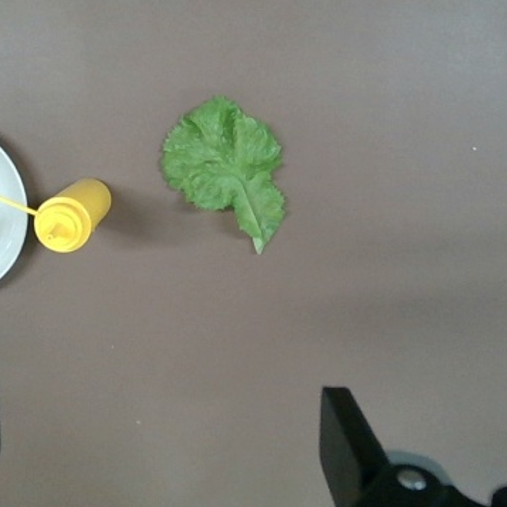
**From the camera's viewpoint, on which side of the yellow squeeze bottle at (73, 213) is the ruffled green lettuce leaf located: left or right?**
right

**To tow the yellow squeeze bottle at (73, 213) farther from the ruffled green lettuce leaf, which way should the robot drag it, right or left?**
left

